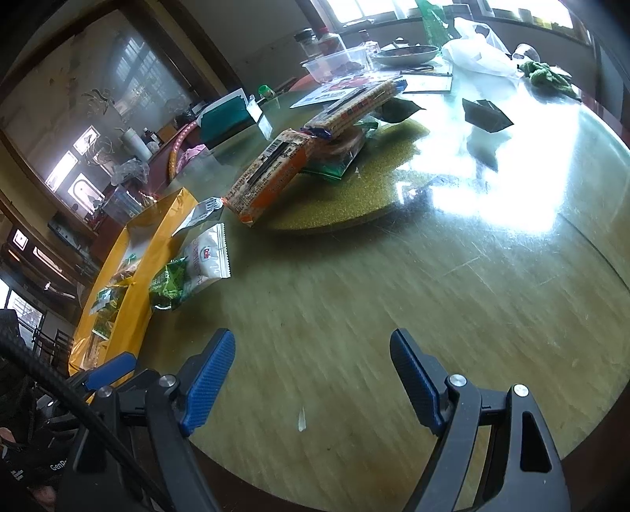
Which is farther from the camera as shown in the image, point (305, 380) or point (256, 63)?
point (256, 63)

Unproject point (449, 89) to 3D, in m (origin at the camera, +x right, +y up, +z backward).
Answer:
(0.207, 0.267, -0.250)

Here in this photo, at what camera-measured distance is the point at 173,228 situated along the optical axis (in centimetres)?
27.0

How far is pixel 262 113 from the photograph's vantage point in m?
0.533

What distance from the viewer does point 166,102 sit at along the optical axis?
113.8 cm

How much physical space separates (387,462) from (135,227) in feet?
1.710

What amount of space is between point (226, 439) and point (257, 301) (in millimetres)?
129

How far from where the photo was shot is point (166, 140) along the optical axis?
3.779ft

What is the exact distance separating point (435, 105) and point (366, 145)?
14.4 centimetres

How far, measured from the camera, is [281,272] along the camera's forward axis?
224 mm

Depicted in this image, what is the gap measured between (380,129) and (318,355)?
10.25 inches

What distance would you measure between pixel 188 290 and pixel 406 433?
213mm

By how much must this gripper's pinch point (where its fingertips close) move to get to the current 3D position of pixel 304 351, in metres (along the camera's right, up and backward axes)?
(-0.007, -0.027, -0.042)

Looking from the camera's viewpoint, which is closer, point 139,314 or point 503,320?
point 503,320

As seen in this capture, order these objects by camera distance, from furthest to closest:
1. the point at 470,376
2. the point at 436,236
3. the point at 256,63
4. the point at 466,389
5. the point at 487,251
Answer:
the point at 256,63, the point at 436,236, the point at 487,251, the point at 470,376, the point at 466,389

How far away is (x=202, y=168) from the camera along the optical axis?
48.3 centimetres

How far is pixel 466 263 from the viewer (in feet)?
0.490

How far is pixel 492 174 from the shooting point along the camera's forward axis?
0.564ft

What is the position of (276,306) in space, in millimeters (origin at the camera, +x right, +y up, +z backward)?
(-31, -34, -205)

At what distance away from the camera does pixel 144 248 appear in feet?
1.167

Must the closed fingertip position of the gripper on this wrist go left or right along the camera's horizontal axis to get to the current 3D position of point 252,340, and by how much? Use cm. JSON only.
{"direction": "left", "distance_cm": 5.2}

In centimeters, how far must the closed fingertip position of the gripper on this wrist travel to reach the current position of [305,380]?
5.3

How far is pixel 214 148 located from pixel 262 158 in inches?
15.80

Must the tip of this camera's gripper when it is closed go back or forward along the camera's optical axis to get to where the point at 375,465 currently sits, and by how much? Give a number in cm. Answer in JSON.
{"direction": "back", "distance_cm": 2.4}

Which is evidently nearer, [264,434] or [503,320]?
[503,320]

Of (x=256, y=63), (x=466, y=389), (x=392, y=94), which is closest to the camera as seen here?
(x=466, y=389)

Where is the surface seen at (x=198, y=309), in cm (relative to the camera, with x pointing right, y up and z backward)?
(-12.7, -4.9, -24.8)
